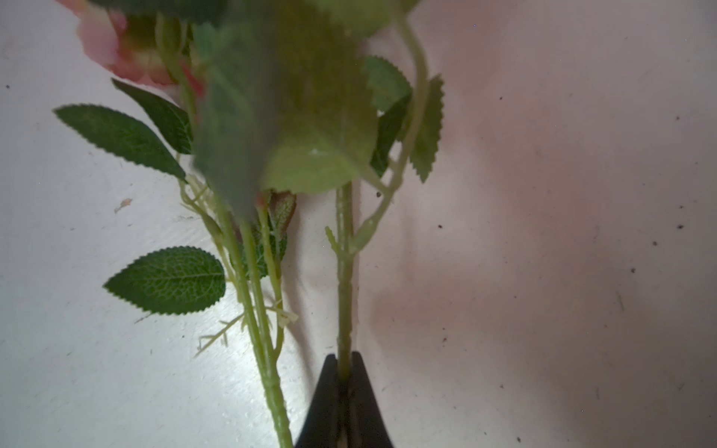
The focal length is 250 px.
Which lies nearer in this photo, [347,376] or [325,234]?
[347,376]

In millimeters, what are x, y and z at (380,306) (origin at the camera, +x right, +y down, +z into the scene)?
(18, 40, 131)

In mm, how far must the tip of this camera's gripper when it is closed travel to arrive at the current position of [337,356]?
24

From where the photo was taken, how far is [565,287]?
130 millimetres

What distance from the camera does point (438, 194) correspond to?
131 millimetres

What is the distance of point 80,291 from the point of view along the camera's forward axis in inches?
5.24

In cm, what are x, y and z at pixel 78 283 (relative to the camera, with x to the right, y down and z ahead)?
(-14.2, 3.0, 13.3)

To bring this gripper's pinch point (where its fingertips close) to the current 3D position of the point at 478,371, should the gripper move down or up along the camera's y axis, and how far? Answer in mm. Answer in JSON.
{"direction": "down", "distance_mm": 20}

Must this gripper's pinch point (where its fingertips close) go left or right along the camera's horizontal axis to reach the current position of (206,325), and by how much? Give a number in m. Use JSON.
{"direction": "left", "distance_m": 0.074}

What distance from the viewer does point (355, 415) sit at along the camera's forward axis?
6.6cm

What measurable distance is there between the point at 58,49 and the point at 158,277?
0.137 metres

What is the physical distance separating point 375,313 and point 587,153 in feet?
0.447

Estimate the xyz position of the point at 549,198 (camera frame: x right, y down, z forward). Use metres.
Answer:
(0.106, -0.012, 0.131)

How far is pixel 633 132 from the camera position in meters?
0.131

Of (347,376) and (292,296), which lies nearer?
(347,376)

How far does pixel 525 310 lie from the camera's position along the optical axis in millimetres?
130

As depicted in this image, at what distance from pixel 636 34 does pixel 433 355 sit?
0.191 metres

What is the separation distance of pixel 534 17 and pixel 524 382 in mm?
178

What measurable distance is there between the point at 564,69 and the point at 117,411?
0.290m

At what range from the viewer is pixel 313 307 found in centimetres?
13.1

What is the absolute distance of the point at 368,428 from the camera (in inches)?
2.41

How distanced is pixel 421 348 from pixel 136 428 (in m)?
0.155

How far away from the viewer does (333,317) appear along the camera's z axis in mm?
131

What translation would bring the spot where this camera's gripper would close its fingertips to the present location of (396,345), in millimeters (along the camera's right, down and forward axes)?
(26, 8, 35)
